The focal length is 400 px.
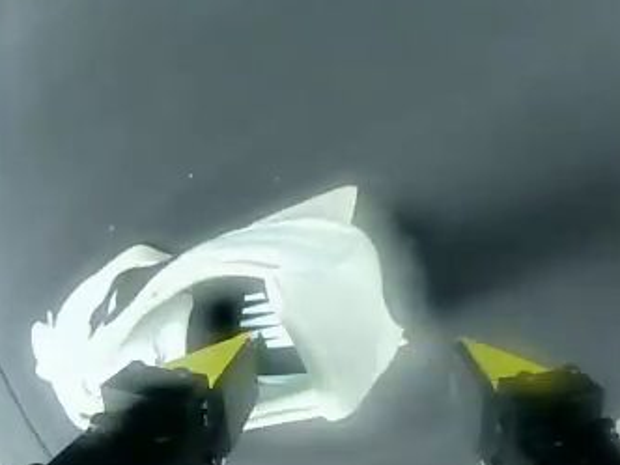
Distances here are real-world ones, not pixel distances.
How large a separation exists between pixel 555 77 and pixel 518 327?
13.9 centimetres

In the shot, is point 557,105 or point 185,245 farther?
point 185,245

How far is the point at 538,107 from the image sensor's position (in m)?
0.170

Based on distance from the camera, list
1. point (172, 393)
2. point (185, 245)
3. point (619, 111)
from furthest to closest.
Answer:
point (185, 245), point (619, 111), point (172, 393)

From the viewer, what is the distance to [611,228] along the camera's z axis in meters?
0.168

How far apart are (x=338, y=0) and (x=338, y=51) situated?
0.101 feet

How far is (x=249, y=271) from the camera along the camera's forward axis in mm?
151

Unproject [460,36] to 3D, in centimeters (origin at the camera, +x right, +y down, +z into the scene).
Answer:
(7.6, -10.2, 17.6)

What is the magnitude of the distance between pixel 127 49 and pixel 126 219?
122 mm

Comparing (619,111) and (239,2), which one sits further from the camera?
(239,2)

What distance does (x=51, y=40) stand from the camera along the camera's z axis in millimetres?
270

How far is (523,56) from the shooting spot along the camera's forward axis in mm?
167

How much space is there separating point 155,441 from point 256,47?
0.206 m

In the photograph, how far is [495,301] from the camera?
0.644ft

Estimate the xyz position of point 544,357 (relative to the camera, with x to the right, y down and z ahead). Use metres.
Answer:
(0.134, 0.077, 0.193)

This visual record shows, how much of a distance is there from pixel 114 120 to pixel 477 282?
262 millimetres

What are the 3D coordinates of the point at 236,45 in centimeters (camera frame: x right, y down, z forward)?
(-4.7, -11.0, 21.5)

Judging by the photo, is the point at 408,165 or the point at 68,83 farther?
the point at 68,83

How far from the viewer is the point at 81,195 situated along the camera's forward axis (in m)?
0.277

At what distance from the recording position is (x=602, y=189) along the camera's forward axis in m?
0.167

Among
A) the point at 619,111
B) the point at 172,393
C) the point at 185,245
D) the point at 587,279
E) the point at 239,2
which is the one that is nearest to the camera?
the point at 172,393

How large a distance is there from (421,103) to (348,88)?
4.0cm

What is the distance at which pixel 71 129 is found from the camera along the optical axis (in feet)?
0.889
